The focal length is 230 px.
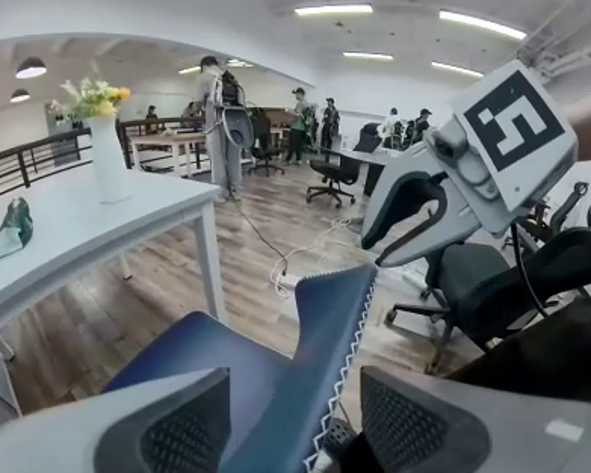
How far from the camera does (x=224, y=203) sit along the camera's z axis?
9.050 feet

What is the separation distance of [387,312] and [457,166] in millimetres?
1326

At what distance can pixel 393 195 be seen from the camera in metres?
0.21

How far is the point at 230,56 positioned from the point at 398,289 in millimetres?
4631

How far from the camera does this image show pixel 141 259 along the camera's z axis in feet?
5.17

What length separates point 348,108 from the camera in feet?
18.86

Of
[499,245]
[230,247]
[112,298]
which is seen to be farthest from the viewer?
[499,245]

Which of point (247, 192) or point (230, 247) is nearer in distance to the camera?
point (230, 247)

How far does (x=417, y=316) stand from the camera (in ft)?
4.13

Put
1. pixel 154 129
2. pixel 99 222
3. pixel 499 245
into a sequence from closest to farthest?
pixel 99 222 → pixel 499 245 → pixel 154 129

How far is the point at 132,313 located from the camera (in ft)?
3.65

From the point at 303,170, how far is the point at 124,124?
324.2cm

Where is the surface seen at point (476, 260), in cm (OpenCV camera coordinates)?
(87.8, 10.0, 92.7)

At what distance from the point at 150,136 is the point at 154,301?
94.18 inches

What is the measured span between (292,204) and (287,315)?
71.09 inches

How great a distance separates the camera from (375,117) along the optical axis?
18.199 ft

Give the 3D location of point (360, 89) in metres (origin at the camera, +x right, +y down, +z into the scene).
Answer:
(1.669, -3.863, 5.382)

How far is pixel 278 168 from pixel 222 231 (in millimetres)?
2593

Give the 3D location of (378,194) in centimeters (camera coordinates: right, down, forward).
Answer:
(8.3, -4.4, 22.2)

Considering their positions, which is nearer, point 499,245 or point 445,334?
point 445,334

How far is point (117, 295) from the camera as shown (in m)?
1.22

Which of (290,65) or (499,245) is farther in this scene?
(290,65)

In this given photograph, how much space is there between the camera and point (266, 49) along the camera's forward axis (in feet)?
13.37
